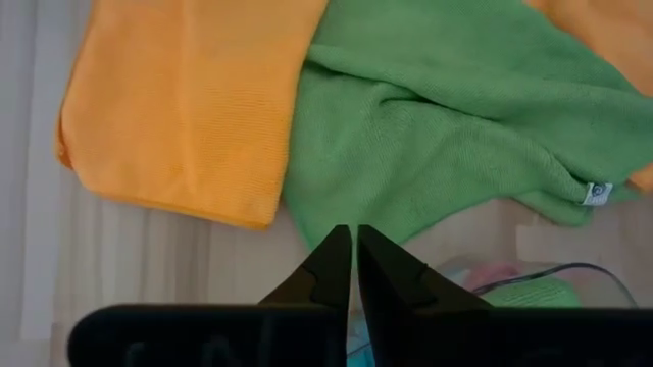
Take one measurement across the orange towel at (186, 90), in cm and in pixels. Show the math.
Real size ~ 16.0 cm
Edge pixels: (75, 64), (291, 116)
Size in pixels = sqrt((291 - 75)**2 + (116 - 64)**2) = 222 px
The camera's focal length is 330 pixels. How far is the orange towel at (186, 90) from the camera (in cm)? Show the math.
Distance from the camera = focal length * real size / size in pixels = 330 * 16.0 / 222 = 23.8 cm
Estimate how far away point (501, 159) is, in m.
0.259
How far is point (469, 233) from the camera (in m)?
0.271
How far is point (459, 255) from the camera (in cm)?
27.0
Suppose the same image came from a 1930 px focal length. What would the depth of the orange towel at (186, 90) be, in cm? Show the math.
Distance from the camera = focal length * real size / size in pixels = 1930 * 16.0 / 222 = 139.1 cm
